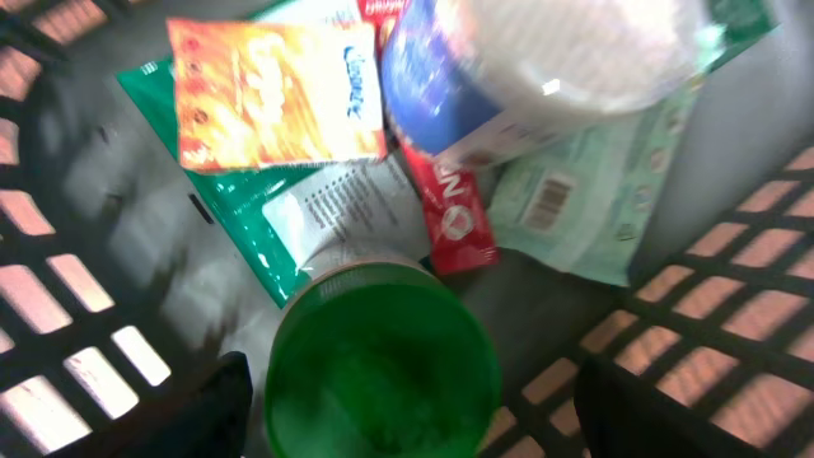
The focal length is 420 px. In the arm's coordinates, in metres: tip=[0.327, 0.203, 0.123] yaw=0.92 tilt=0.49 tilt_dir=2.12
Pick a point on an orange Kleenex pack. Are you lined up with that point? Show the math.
Orange Kleenex pack: at (277, 97)
Spot straight below the gripper: (395, 355)
Error right in the image ≈ -0.037 m
Error up in the image ≈ 0.081 m
Image right, in the arm's axes = (cos(yaw), sin(yaw)) = (cos(0.92), sin(0.92)) = (0.606, 0.796)
Image up, in the arm's axes = (-sin(yaw), cos(yaw)) = (-0.796, 0.606)
Move = error right * image right + error up * image up = -0.037 * (0.606, 0.796) + 0.081 * (-0.796, 0.606) = (-0.087, 0.020) m
Goal = tip + move = (0.327, 0.203) + (-0.087, 0.020) = (0.240, 0.223) m
Length of the move = sqrt((-0.087)^2 + 0.020^2) = 0.089 m
Lined up (within 0.02 m)? 0.089 >= 0.02, so no
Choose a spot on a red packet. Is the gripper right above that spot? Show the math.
Red packet: at (464, 249)
Spot straight below the gripper: (395, 355)
Error right in the image ≈ 0.041 m
Error up in the image ≈ 0.025 m
Image right, in the arm's axes = (cos(yaw), sin(yaw)) = (cos(0.92), sin(0.92)) = (0.606, 0.796)
Image up, in the arm's axes = (-sin(yaw), cos(yaw)) = (-0.796, 0.606)
Move = error right * image right + error up * image up = 0.041 * (0.606, 0.796) + 0.025 * (-0.796, 0.606) = (0.005, 0.048) m
Goal = tip + move = (0.327, 0.203) + (0.005, 0.048) = (0.332, 0.251) m
Length of the move = sqrt(0.005^2 + 0.048^2) = 0.048 m
Lined up (within 0.02 m)? 0.048 >= 0.02, so no
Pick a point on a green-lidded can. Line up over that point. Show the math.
Green-lidded can: at (383, 386)
Spot straight below the gripper: (395, 355)
Error right in the image ≈ -0.004 m
Error up in the image ≈ -0.008 m
Image right, in the arm's axes = (cos(yaw), sin(yaw)) = (cos(0.92), sin(0.92)) = (0.606, 0.796)
Image up, in the arm's axes = (-sin(yaw), cos(yaw)) = (-0.796, 0.606)
Move = error right * image right + error up * image up = -0.004 * (0.606, 0.796) + (-0.008) * (-0.796, 0.606) = (0.004, -0.008) m
Goal = tip + move = (0.327, 0.203) + (0.004, -0.008) = (0.331, 0.195) m
Length of the move = sqrt(0.004^2 + (-0.008)^2) = 0.009 m
Lined up before the move (within 0.02 m)? 0.009 < 0.02, so yes
